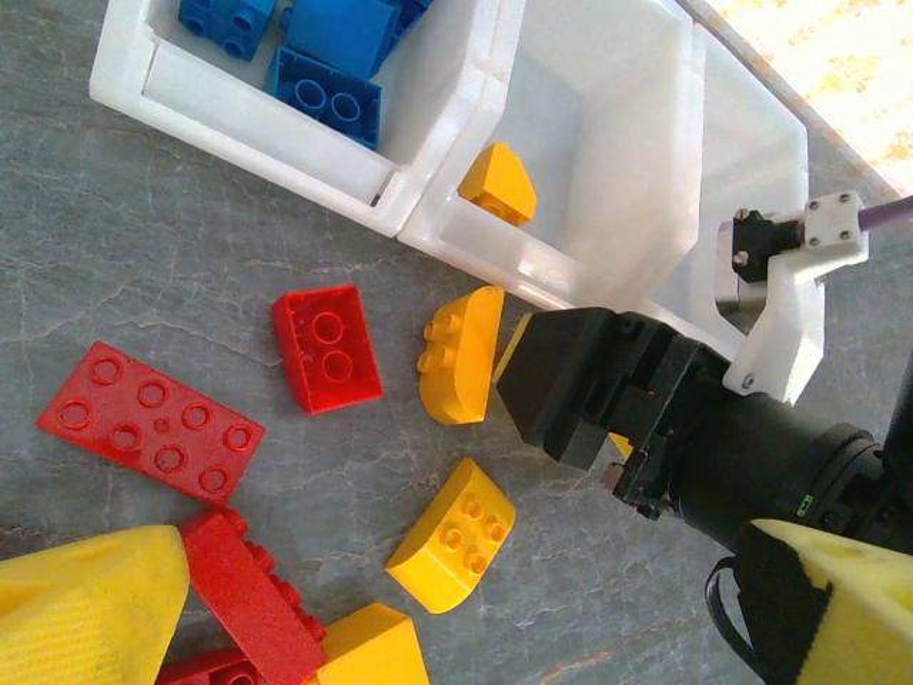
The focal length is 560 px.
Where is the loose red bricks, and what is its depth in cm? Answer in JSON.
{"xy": [330, 347], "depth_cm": 22.5}
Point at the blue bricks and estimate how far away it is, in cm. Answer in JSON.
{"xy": [330, 93], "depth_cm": 24.8}
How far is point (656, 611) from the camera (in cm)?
32.3
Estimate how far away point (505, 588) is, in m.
0.271
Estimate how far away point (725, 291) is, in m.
0.217
